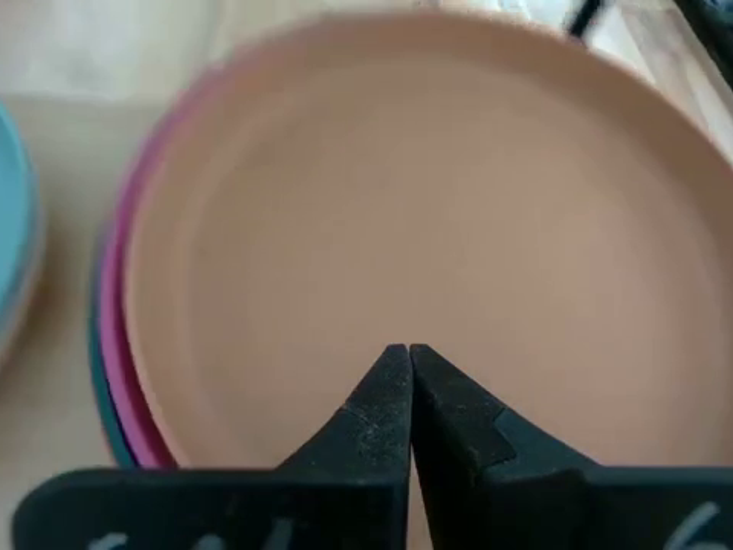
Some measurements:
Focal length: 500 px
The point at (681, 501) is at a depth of 3.3 cm.
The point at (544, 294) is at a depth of 17.8 cm.
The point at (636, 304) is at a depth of 17.8 cm.
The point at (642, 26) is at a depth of 41.5 cm.
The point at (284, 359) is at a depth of 14.9 cm.
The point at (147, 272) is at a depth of 13.7 cm.
